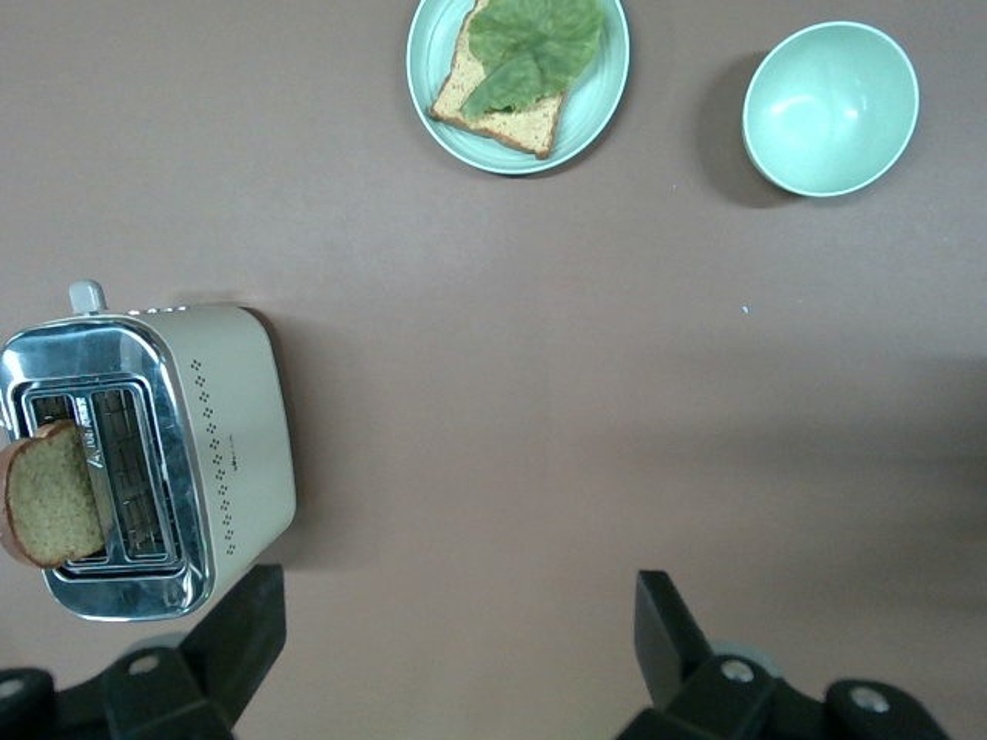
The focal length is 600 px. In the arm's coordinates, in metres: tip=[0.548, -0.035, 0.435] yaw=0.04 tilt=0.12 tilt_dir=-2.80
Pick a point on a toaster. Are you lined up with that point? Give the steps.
Toaster: at (170, 392)
Spot straight below the gripper: (537, 384)
Error right in the image ≈ -0.268 m
Error up in the image ≈ 0.021 m
Image right, in the arm's axes = (cos(yaw), sin(yaw)) = (cos(0.04), sin(0.04)) = (0.999, 0.040)
Image up, in the arm's axes = (-sin(yaw), cos(yaw)) = (-0.040, 0.999)
Move = error right × image right + error up × image up = -0.268 × (0.999, 0.040) + 0.021 × (-0.040, 0.999) = (-0.269, 0.010) m
Target = tip + move = (0.548, -0.035) + (-0.269, 0.010) = (0.279, -0.025) m
Length of the move = √((-0.269)² + 0.010²) = 0.269 m
Lined up (within 0.02 m)? 0.269 ≥ 0.02, so no
